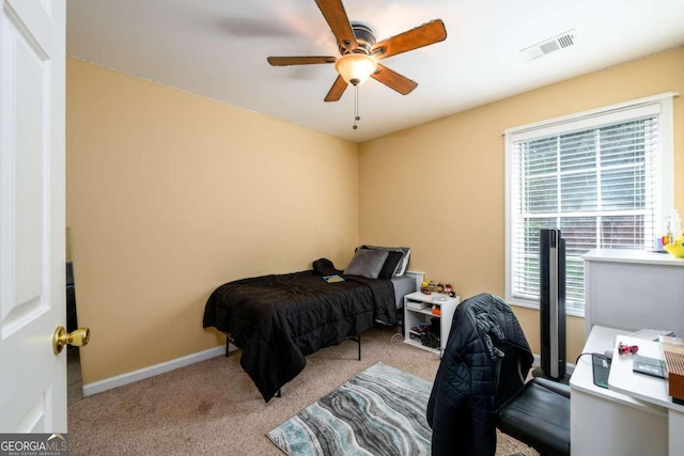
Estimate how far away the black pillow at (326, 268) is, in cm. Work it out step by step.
Endpoints: (313, 271), (340, 271)
True size ≈ 33.6 cm
Size in the image = 340 − 313 = 27 px
Focal length ≈ 280 px
Distance from the camera = focal length × true size / size in the image = 280 × 33.6 / 27 = 348.4 cm
